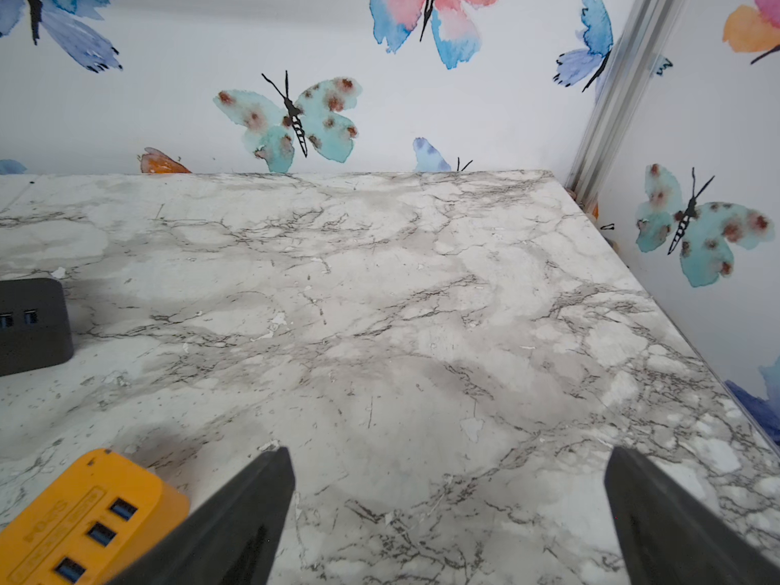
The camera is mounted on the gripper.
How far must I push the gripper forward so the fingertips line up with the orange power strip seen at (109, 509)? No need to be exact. 3 centimeters
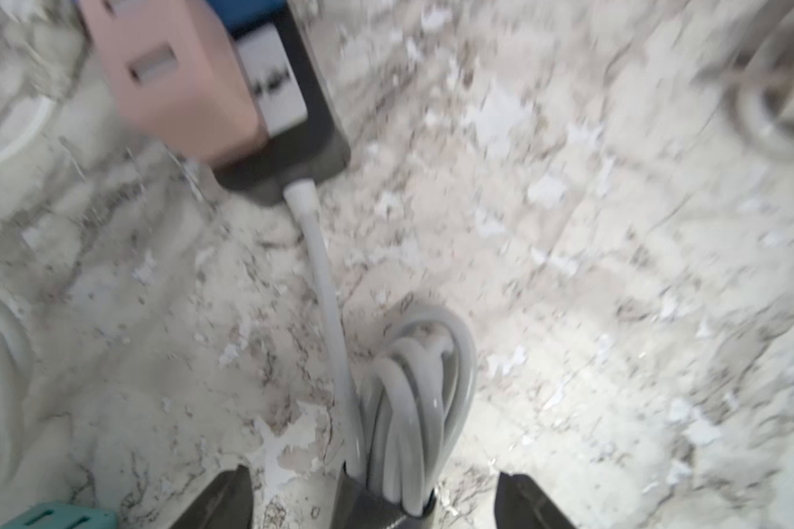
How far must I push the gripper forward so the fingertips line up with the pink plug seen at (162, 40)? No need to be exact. 5 centimeters
